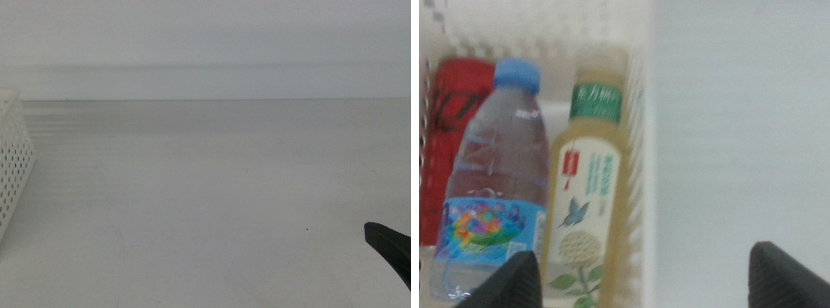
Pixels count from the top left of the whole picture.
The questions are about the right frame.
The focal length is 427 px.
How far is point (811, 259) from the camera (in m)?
0.36
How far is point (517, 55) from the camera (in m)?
0.35
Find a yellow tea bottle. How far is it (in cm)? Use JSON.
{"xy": [589, 189], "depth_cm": 30.3}
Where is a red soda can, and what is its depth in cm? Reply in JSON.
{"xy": [451, 132], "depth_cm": 32.1}
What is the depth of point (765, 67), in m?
0.42
